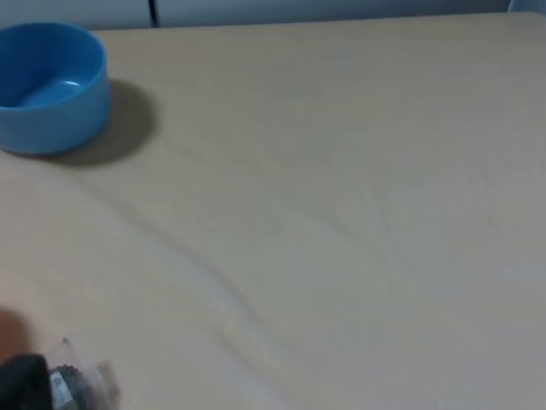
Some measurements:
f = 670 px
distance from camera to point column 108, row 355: 16.6 inches
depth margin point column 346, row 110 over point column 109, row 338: 6.1 inches
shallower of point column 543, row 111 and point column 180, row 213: point column 180, row 213
